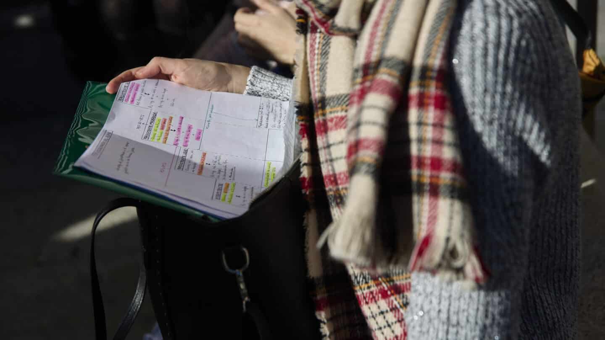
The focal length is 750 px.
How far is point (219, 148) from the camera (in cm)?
105.9
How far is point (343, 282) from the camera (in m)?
1.07
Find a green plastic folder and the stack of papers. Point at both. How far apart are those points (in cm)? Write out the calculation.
Green plastic folder: pixel (86, 136), depth ≈ 100.3 cm
Stack of papers: pixel (191, 144), depth ≈ 104.7 cm
Offset across the image ≈ 13.3 cm
Depth offset = 104.7 - 100.3 = 4.4 cm
Total distance = √(offset across the image² + depth offset²) = √(13.3² + 4.4²) = 14.0 cm
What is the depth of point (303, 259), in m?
1.04
